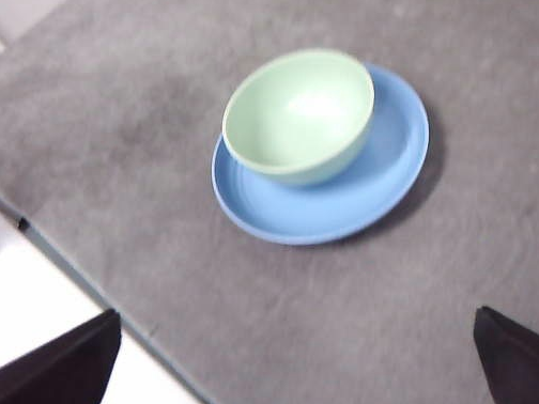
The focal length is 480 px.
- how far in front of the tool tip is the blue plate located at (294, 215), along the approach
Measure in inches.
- 11.3 in.
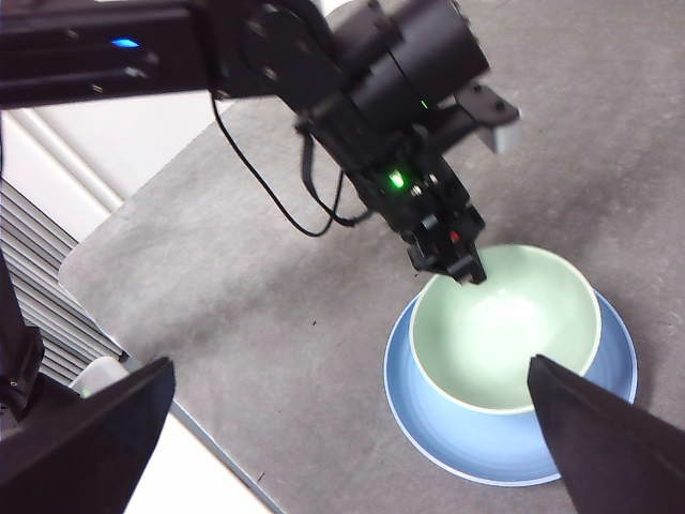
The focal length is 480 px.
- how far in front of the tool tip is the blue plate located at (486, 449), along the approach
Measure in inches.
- 7.7 in.
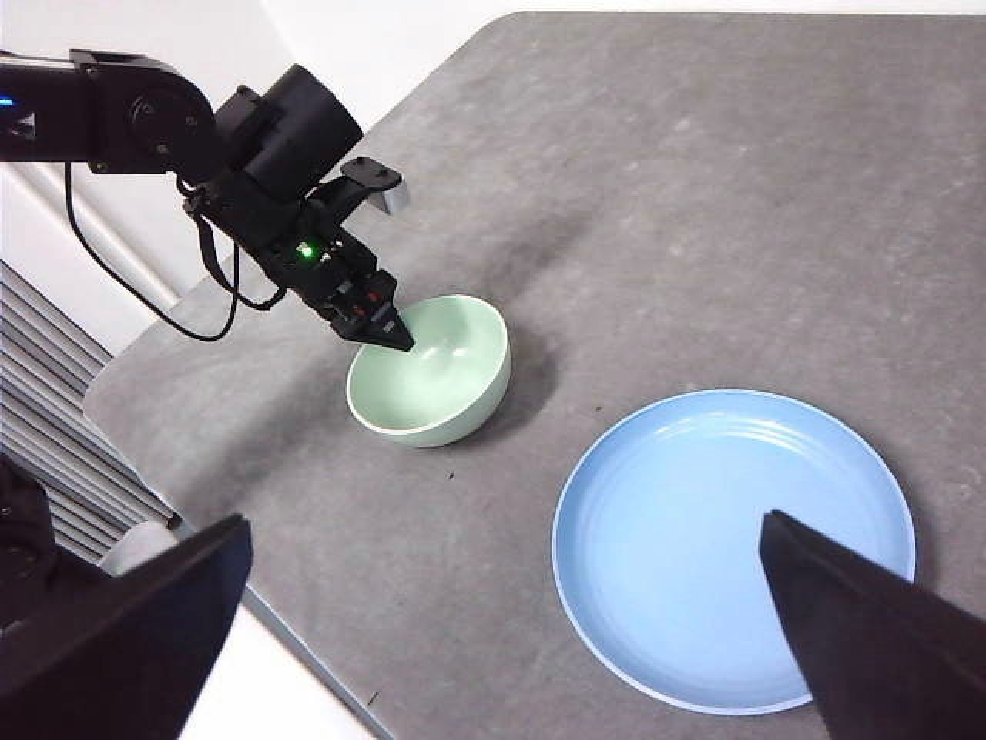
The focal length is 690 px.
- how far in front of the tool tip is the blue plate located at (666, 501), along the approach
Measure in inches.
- 11.0 in.
